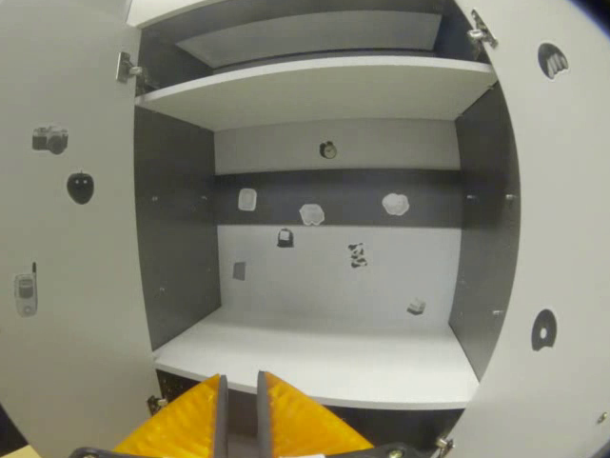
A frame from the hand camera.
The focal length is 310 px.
the spot at pixel 58,225 depth (centimeters) = 26
further back: the spot at pixel 289,178 or the spot at pixel 183,251 = spot at pixel 289,178
the spot at pixel 235,325 distance to camera (centimeters) = 57
closer to camera (the spot at pixel 492,175 vs the spot at pixel 377,200) = spot at pixel 492,175
